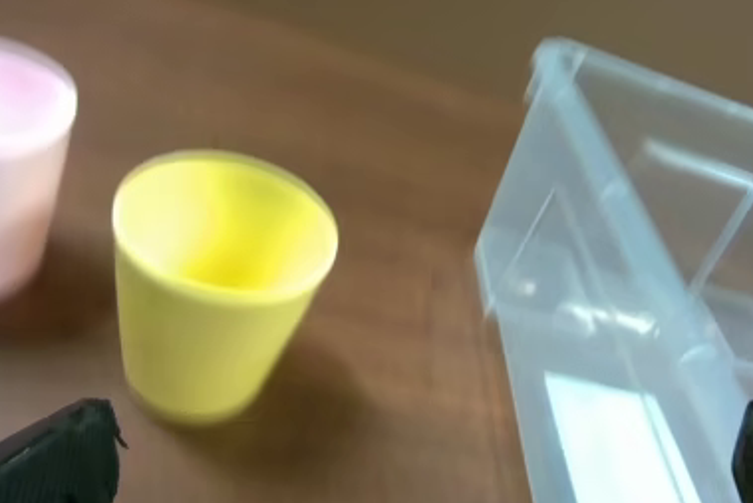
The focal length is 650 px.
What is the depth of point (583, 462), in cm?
30.5
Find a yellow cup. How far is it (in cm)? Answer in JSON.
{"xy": [223, 225], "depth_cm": 26.6}
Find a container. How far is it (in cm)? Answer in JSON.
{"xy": [728, 265], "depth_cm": 45.3}
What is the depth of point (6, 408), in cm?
22.9
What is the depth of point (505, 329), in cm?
36.0
